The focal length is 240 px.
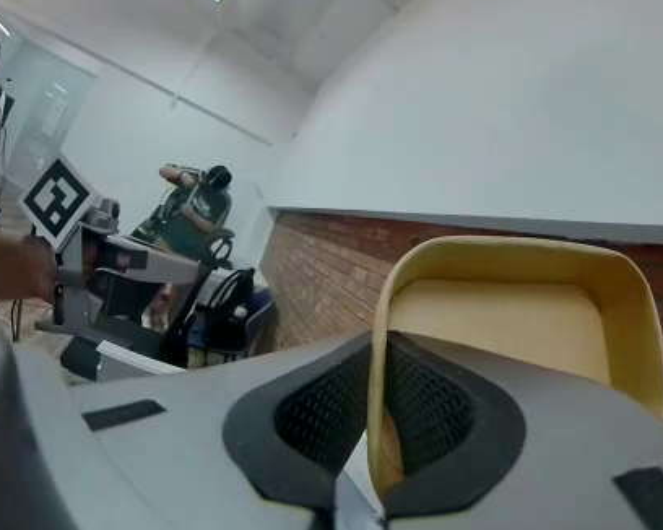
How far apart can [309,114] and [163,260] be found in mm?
2785

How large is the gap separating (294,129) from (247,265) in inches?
67.40

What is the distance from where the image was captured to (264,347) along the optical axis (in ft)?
6.051

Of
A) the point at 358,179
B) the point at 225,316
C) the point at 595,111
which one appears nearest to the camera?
the point at 595,111

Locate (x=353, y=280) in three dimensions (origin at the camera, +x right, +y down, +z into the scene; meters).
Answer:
(0.089, 0.065, 1.032)

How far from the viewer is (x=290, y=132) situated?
9.057 ft

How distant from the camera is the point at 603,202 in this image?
210mm

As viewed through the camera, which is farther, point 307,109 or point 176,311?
point 307,109

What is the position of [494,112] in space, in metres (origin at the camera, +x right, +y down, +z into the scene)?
(0.368, -0.342, 0.408)

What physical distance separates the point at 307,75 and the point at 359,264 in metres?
2.836

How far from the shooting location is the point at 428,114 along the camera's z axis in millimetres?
630

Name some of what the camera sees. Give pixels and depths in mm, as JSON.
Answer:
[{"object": "container", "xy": [524, 327], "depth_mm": 126}]

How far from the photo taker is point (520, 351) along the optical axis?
0.125 metres

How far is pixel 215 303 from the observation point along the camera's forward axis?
1708 millimetres

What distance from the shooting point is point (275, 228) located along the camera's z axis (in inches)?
104.94

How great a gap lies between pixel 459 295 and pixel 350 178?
3.110ft

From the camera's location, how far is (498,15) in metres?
0.410

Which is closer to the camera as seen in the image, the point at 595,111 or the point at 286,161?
the point at 595,111
